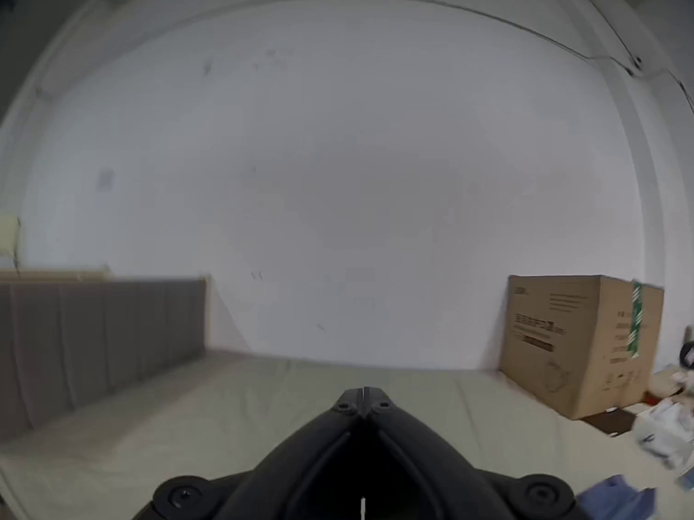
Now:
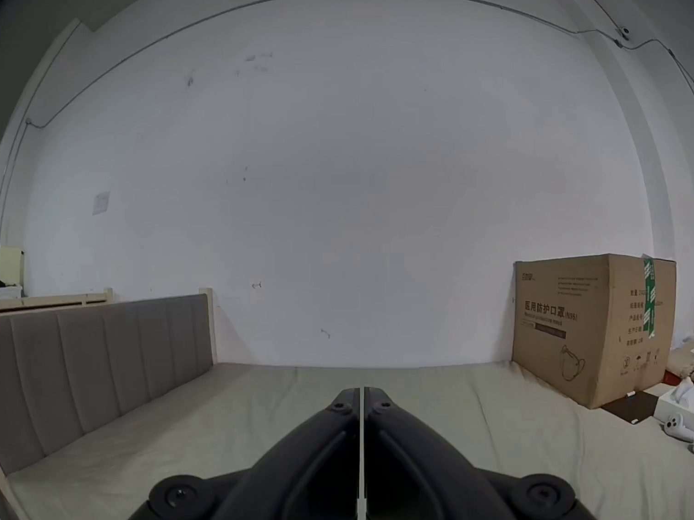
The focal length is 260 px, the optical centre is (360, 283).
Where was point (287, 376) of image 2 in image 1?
[279, 367]
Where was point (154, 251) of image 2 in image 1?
[155, 231]
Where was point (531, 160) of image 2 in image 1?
[534, 179]
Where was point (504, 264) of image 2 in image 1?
[498, 277]
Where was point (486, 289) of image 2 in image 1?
[479, 299]
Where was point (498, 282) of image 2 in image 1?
[491, 294]
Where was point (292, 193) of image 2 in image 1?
[300, 188]
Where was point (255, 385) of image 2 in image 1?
[247, 373]
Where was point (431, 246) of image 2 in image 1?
[430, 253]
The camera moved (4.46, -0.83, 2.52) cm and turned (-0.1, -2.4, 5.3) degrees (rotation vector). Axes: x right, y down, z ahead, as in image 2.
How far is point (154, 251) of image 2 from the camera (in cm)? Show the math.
In image 1: (155, 231)
Lens distortion: too large to triangulate
Depth ≈ 120.0 cm
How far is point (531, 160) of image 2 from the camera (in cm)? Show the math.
In image 1: (534, 179)
Lens distortion: too large to triangulate
Depth ≈ 113.2 cm
